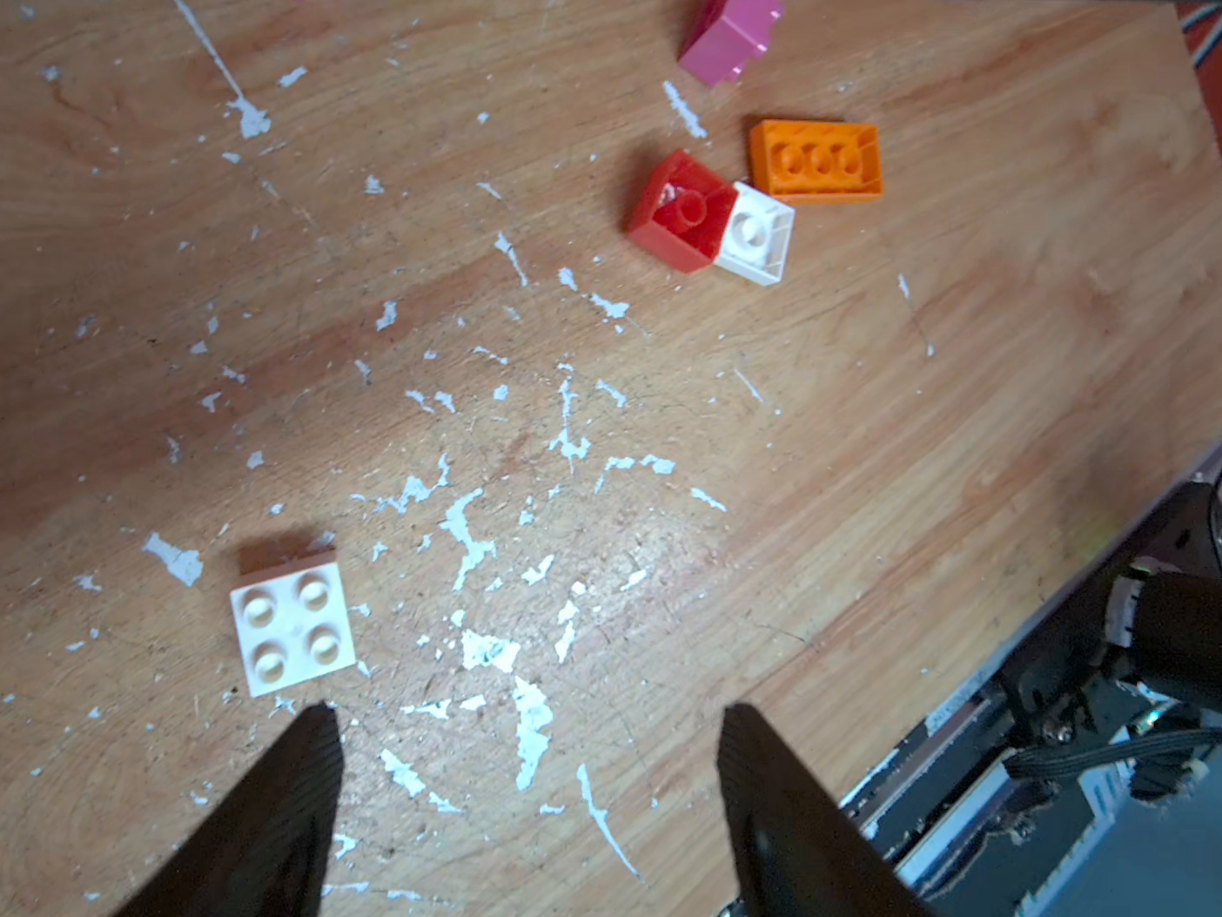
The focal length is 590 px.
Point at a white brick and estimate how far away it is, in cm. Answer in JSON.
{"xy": [292, 634], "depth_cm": 18.0}
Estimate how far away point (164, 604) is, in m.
0.188
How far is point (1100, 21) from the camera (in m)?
0.345
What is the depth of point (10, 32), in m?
0.179
